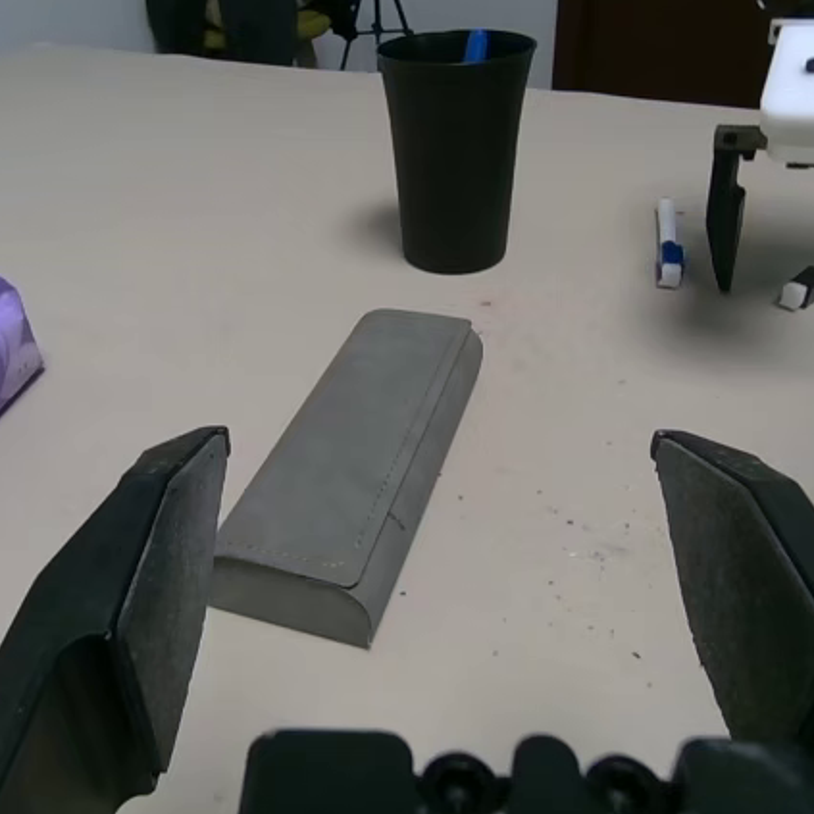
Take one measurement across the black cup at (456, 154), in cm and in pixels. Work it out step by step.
Real size: about 13.1 cm
Opposite edges: (456, 31), (456, 272)
Size in the image = 272 - 31 = 241 px
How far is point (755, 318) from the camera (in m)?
0.36
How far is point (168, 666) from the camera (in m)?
0.09
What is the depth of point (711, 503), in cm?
10.0
